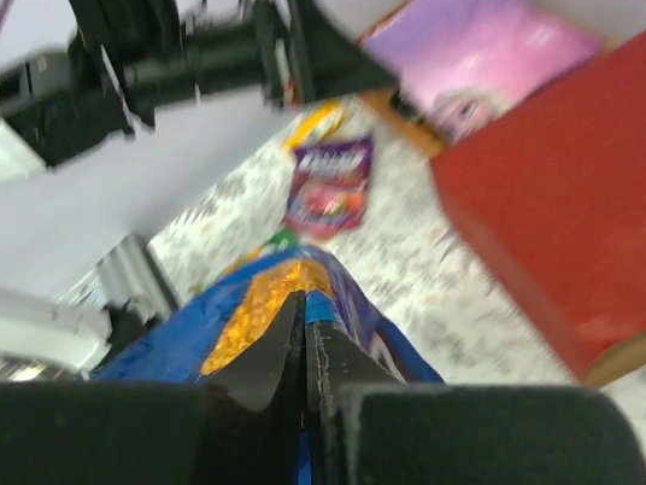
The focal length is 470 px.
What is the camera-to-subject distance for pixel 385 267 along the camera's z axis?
62.8cm

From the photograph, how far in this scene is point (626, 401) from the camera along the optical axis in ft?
1.498

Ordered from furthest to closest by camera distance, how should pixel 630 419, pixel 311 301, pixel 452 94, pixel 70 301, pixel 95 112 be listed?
1. pixel 70 301
2. pixel 452 94
3. pixel 630 419
4. pixel 95 112
5. pixel 311 301

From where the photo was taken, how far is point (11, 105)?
31.8 centimetres

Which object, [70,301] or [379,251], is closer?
[379,251]

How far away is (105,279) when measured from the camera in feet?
2.702

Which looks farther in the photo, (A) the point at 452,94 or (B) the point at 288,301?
(A) the point at 452,94

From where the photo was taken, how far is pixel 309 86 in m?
0.335

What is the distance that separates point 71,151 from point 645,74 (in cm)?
54.1

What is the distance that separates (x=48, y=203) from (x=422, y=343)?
617 millimetres

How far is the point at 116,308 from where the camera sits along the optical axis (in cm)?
58.2

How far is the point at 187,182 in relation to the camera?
86.4 centimetres

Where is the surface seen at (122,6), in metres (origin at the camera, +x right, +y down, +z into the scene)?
(-0.133, -0.156, 0.305)

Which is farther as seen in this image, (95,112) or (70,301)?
(70,301)

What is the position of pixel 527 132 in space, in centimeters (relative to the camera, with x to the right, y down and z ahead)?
(21.3, -11.5, 49.6)

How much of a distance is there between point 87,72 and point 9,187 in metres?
0.471

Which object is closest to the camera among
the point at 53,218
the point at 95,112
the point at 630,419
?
the point at 95,112

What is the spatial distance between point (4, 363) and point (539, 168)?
0.913 meters

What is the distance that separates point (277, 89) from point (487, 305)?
13.87 inches

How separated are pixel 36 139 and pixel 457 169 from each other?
39.2 centimetres

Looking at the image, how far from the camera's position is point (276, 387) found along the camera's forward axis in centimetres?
7.2

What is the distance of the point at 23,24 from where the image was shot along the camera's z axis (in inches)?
23.07

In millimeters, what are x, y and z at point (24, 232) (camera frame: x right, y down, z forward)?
(-487, -17, 749)
